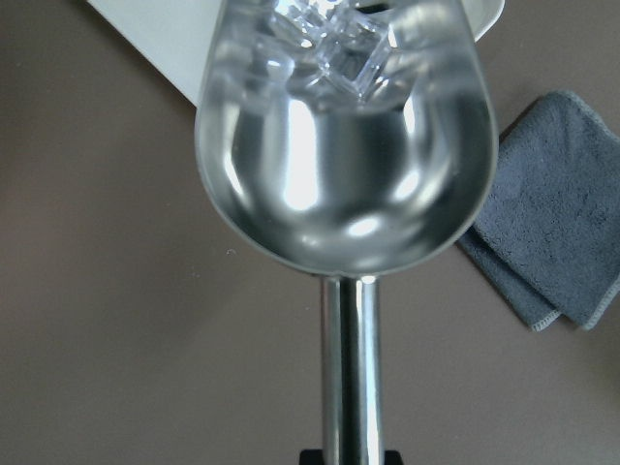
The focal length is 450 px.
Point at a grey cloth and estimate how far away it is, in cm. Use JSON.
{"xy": [543, 236], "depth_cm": 29.9}
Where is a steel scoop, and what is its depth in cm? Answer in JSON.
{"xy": [352, 174], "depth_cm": 14.4}
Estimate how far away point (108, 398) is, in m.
0.292
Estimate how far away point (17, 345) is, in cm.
29.5
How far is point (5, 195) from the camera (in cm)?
30.5
